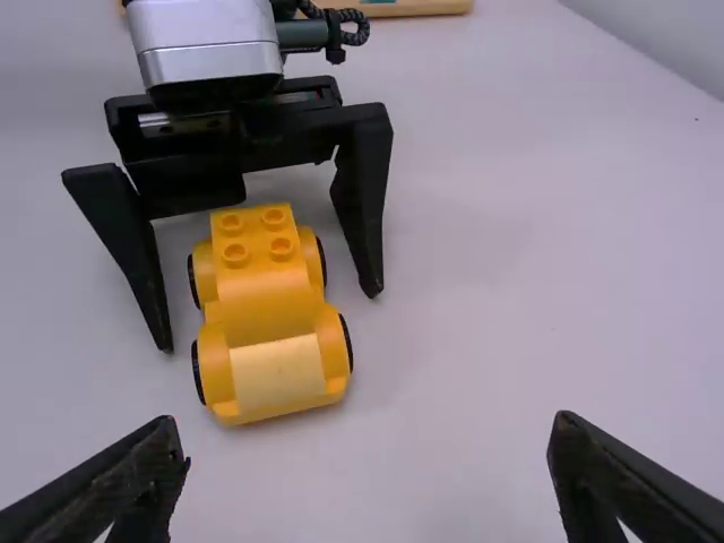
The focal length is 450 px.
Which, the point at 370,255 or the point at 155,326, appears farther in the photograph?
the point at 370,255

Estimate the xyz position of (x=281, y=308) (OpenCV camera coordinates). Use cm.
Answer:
(-2.9, 1.1, 15.7)

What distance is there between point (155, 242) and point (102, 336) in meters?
0.05

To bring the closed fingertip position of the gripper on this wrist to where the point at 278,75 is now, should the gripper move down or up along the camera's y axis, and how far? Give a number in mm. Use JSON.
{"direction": "up", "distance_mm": 100}

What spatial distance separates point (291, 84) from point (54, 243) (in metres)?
0.15

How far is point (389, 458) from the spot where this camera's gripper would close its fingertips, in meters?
0.09

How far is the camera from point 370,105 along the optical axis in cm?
20.5

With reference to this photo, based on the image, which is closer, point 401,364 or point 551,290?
point 401,364

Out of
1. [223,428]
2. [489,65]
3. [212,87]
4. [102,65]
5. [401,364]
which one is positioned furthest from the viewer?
[489,65]

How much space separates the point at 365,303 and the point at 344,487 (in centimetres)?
8.7

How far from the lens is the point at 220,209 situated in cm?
26.3

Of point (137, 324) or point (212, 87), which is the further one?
point (137, 324)

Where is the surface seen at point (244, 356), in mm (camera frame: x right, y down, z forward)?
(-41, 28, 155)

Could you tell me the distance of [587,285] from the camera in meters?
0.24

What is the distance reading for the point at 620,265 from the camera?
0.25 metres

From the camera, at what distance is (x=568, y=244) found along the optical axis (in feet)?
0.85

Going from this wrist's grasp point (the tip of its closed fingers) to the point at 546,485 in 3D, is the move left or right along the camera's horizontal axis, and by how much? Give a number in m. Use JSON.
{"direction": "right", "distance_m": 0.070}

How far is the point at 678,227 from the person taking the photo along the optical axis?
0.912 feet

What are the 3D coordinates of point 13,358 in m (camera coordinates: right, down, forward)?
(-0.151, 0.035, 0.189)

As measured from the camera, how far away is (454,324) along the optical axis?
0.22 m

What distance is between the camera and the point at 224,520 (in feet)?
0.51

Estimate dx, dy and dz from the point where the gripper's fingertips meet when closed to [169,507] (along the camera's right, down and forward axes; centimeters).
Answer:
(-4.0, 1.2, -0.6)

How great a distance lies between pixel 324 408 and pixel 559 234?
17.6 centimetres

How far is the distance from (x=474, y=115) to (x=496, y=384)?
0.770ft

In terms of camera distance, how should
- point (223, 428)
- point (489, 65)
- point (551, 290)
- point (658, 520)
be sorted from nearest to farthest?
point (658, 520)
point (223, 428)
point (551, 290)
point (489, 65)

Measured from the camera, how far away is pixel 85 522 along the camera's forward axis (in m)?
0.06

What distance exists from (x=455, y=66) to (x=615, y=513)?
41.1 cm
